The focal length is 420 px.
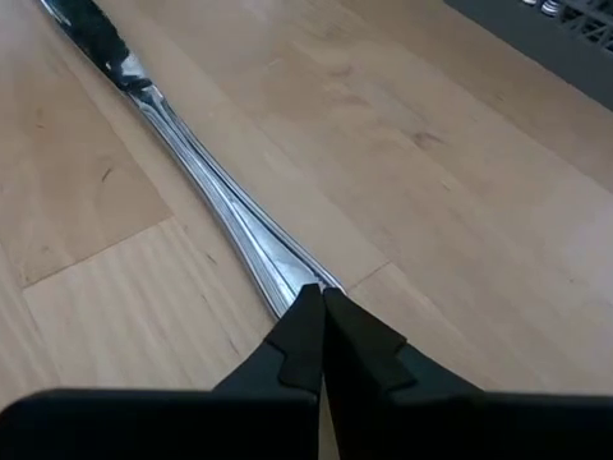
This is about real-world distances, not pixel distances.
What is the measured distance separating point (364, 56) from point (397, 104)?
3.2cm

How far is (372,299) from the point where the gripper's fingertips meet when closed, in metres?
0.015

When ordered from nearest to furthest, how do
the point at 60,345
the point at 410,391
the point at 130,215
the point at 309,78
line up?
the point at 410,391 < the point at 60,345 < the point at 130,215 < the point at 309,78

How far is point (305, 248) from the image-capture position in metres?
0.122

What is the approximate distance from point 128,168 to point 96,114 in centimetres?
2.9

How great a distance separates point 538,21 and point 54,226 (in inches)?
8.68

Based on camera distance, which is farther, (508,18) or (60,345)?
(508,18)

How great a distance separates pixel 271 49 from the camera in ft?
0.576

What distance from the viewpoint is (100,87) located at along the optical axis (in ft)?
0.492

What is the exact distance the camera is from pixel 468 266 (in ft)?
0.414

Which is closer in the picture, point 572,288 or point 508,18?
point 572,288

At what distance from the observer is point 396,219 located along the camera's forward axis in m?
0.133

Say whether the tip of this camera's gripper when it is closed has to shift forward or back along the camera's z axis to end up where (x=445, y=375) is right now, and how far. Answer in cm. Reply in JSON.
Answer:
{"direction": "back", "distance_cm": 4.6}

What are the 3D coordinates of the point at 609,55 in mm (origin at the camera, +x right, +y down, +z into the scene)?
(129, -74, 182)

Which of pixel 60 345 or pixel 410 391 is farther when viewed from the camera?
pixel 60 345

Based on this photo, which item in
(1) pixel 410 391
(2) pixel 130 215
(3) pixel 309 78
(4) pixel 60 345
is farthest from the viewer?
(3) pixel 309 78

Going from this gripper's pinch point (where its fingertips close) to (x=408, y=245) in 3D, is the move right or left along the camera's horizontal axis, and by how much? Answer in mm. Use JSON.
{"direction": "right", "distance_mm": 27}

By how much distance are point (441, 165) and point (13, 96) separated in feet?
0.511

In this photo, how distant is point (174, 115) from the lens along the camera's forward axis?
14.3 cm

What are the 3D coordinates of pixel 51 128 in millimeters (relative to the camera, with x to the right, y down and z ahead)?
(-87, -35, 135)

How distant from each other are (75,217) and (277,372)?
88 millimetres

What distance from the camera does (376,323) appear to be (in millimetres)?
83

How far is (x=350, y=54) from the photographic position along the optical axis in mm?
181

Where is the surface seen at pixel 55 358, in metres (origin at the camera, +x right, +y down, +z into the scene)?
(-0.060, 0.031, 0.095)

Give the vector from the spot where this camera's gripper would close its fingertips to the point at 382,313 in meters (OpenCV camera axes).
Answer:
(0.017, 0.004, 0.004)

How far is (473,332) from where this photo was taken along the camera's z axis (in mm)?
114
